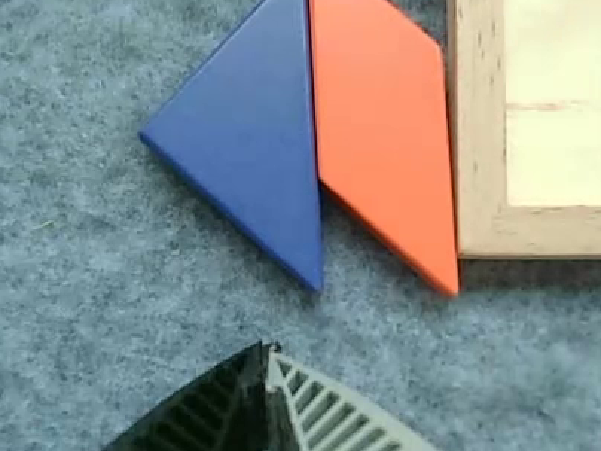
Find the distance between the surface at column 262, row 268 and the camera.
The depth is 5.3 inches.

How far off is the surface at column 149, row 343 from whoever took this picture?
Somewhere near 5.2 inches.

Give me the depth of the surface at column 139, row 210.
The surface at column 139, row 210 sits about 5.4 inches away.

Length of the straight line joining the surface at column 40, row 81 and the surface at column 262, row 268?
Roughly 2.4 inches in a straight line.

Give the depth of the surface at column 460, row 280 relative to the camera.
It's about 5.2 inches away.

